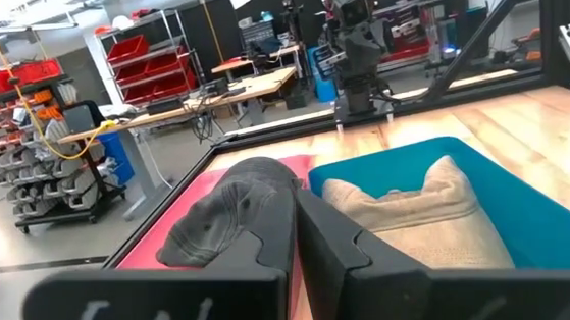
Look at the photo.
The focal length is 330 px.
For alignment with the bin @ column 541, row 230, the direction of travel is right.
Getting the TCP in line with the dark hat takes 6.1 centimeters to the left and 14.1 centimeters down.
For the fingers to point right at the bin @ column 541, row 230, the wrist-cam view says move down.
